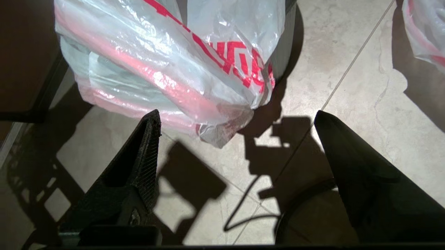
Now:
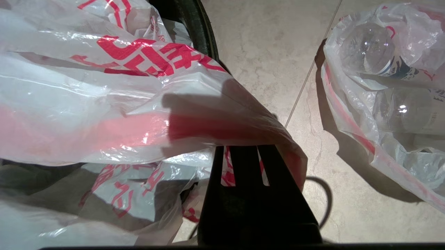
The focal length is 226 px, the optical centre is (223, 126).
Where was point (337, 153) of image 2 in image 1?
[404, 92]
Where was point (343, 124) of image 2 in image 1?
[421, 49]
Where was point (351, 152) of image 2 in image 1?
[421, 92]
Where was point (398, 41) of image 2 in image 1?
out of view
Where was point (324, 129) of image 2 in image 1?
[393, 67]
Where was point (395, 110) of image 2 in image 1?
out of view
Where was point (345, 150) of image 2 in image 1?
[413, 89]
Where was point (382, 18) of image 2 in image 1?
out of view
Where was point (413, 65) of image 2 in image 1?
out of view
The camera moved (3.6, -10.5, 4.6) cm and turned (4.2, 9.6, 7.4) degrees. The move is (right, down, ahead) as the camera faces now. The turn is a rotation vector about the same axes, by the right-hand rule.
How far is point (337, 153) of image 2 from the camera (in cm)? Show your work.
Match in image 1: (404, 92)
Lens distortion: small
With the camera's turn undone = (404, 92) rotated by (-4.2, -9.6, -7.4) degrees = (343, 93)
Shift in y = 93 - 153 = -60 px
Pixels from centre = 93 - 126 = -33 px
Depth = (focal length * move down - pixels from centre * move ahead) / shift = (226 * (-10.5) - (-33) * 4.6) / (-60) = (-2373 - (-151.8)) / (-60) = -2221.2 / (-60) = 37.0 cm
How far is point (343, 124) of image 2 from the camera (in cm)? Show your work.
Match in image 1: (421, 49)
Lens distortion: small
With the camera's turn undone = (421, 49) rotated by (-4.2, -9.6, -7.4) degrees = (350, 55)
Shift in y = 55 - 124 = -69 px
Pixels from centre = 55 - 126 = -71 px
Depth = (focal length * move down - pixels from centre * move ahead) / shift = (226 * (-10.5) - (-71) * 4.6) / (-69) = (-2373 - (-326.6)) / (-69) = -2046.4 / (-69) = 29.7 cm
